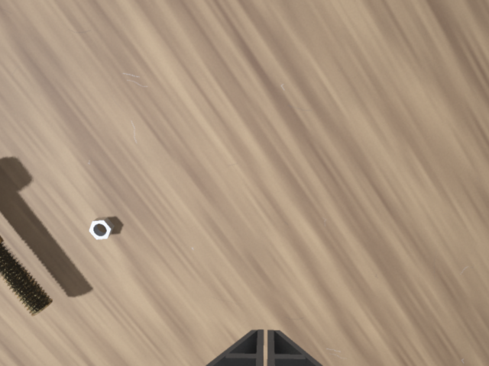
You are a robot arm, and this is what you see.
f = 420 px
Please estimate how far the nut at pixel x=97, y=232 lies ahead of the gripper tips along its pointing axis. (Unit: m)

I'd say 0.11 meters.

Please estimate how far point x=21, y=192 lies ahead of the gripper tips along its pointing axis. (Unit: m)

I'd say 0.11 meters.

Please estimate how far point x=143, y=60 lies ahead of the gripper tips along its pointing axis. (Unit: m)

I'd say 0.11 meters.

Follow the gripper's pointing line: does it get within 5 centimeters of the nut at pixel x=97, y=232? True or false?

False.

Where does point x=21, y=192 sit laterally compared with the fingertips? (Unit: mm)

My estimate is 124 millimeters to the left.

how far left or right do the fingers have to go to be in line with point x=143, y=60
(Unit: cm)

It's 6 centimeters to the left.

